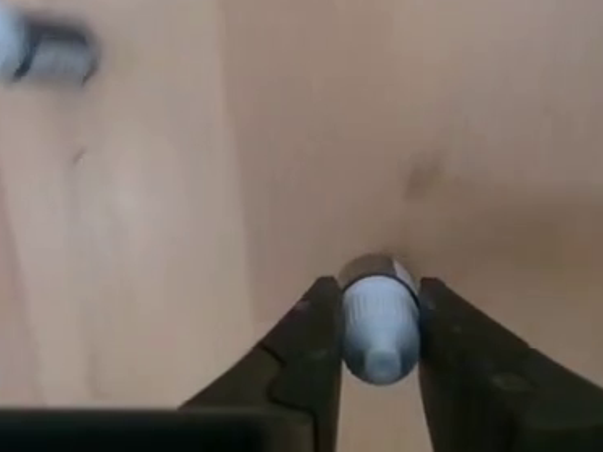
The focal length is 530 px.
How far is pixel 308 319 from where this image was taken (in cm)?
8.2

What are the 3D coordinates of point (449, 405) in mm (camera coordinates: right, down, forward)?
(24, 29, 84)

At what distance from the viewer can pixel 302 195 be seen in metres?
0.147

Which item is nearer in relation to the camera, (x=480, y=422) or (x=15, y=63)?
(x=480, y=422)

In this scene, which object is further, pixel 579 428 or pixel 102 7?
pixel 102 7

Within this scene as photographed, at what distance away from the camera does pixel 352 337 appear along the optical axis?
0.089m

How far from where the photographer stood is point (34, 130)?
7.25 inches

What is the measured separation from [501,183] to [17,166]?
0.165 metres

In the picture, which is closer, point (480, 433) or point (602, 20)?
point (480, 433)

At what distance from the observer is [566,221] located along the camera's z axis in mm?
119

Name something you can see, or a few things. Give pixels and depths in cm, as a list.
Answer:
- bottle [378, 323]: 8.9 cm

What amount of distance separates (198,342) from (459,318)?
0.361 ft

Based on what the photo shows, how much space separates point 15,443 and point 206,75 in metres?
0.130

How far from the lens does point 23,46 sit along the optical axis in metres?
0.144

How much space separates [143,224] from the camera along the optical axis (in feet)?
0.568

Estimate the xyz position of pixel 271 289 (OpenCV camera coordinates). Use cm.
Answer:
(-0.9, 1.9, 15.8)

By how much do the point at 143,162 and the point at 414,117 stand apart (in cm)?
8.7

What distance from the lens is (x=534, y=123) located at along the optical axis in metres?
0.118
